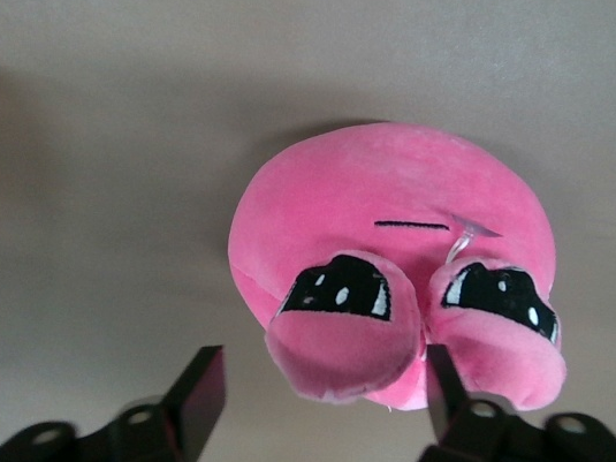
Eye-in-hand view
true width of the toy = 17.9 centimetres
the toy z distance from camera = 20.4 centimetres
